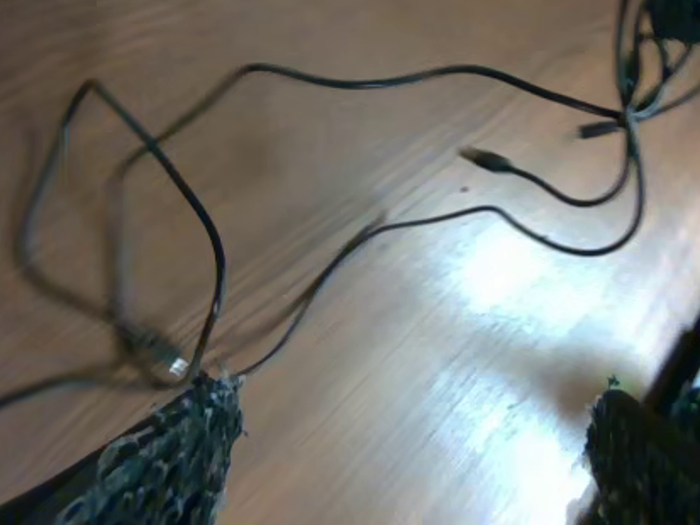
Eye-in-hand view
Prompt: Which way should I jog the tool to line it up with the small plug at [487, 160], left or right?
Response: Right.

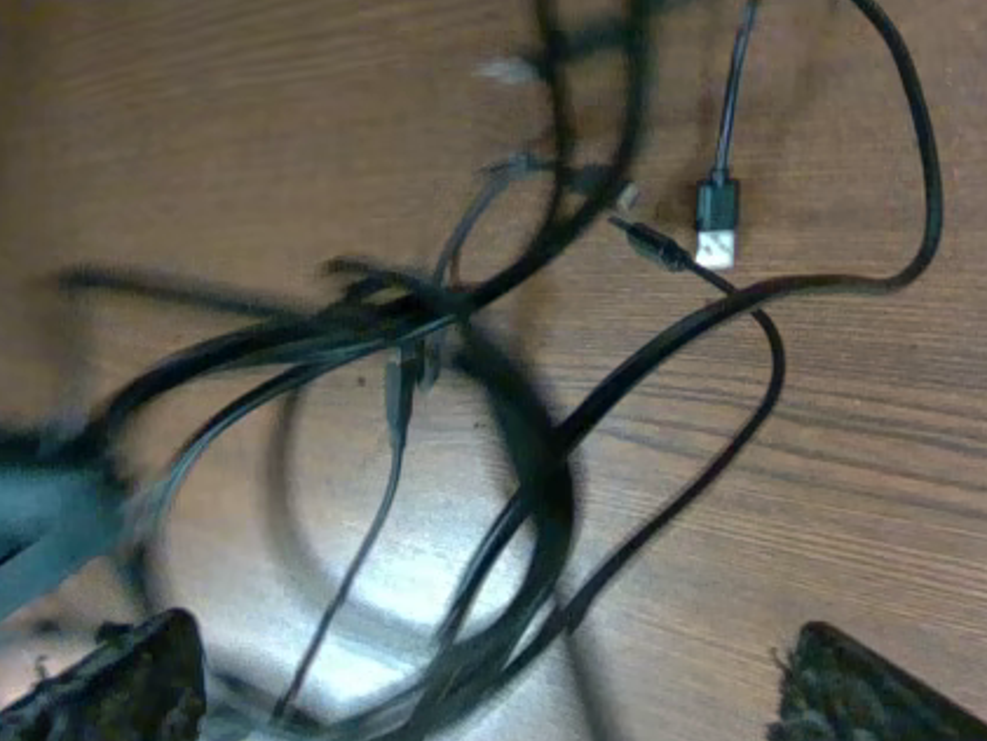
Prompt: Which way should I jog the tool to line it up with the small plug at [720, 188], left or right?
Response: Right.

